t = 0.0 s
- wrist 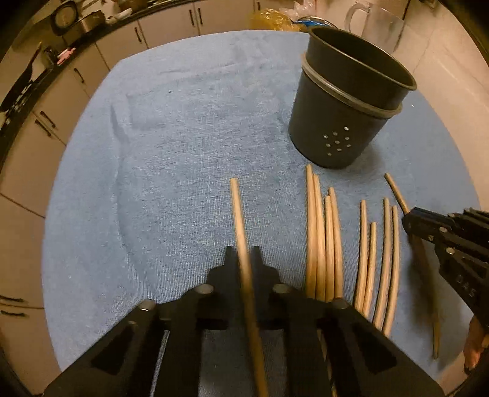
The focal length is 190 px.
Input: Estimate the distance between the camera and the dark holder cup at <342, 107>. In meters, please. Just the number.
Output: 0.088
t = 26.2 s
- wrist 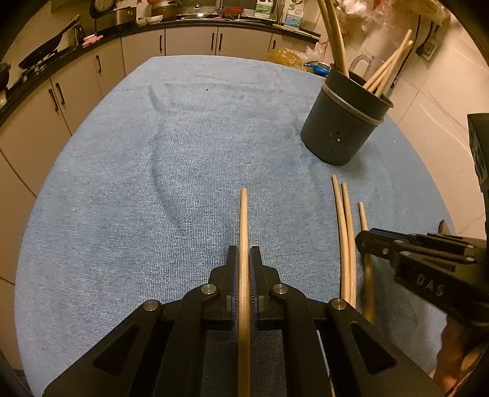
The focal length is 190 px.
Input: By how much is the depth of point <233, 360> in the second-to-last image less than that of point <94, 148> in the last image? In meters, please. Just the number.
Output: 0.059
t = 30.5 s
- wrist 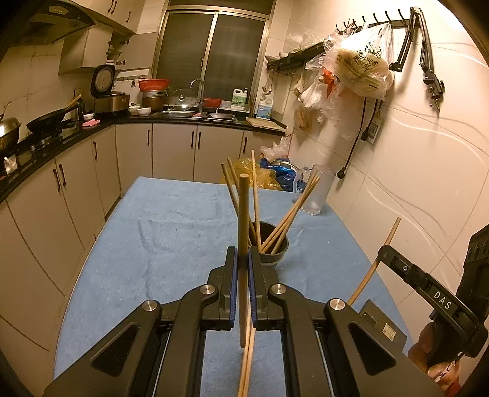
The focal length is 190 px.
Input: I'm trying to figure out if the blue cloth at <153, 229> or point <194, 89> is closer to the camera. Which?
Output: blue cloth at <153, 229>
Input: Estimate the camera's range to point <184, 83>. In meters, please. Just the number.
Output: 1.616
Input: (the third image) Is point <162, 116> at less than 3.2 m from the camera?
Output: yes
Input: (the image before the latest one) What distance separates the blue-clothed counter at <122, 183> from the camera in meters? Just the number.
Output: 0.143
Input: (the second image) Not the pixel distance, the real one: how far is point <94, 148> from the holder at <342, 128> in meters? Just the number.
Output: 0.271
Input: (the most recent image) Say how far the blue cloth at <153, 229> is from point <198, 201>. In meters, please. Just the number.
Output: 0.170
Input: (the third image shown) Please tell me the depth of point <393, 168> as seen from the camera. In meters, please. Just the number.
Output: 0.490
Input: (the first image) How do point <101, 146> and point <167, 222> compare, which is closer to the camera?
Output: point <167, 222>
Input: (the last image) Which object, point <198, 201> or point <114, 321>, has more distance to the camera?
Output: point <198, 201>
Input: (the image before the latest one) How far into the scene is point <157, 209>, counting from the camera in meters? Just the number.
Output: 0.137
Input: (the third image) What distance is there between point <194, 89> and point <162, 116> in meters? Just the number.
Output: 0.646
